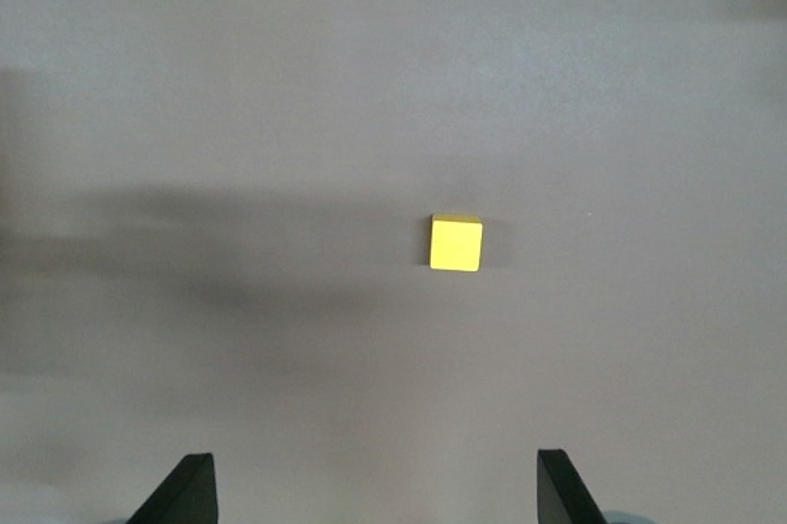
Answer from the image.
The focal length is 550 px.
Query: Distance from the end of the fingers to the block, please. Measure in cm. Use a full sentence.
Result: Measured from the fingertips, the block is 39.4 cm away.
